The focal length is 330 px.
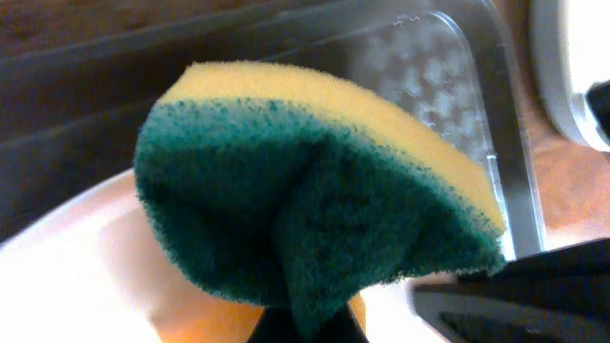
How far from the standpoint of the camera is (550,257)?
0.391 feet

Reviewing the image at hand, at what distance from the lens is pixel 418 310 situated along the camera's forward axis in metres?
0.15

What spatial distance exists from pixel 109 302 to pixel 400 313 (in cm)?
12.5

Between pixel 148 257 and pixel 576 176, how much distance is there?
12.18 inches

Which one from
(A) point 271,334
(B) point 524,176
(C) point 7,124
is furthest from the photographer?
(B) point 524,176

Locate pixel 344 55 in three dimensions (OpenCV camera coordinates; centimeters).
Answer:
(1.7, -4.9, 13.7)

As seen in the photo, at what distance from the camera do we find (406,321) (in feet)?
0.52

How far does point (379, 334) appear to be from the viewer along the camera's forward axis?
0.15 metres

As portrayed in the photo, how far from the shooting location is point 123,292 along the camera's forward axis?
0.325 ft

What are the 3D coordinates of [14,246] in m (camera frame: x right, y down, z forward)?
(-0.077, 0.020, 0.086)

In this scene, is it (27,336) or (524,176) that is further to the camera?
(524,176)

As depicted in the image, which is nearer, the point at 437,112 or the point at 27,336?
the point at 27,336

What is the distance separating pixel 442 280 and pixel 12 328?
5.82 inches

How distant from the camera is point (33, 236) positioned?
8.8cm

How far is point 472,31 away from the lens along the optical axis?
0.18 metres

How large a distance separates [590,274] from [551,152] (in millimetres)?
158

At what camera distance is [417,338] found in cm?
16.4
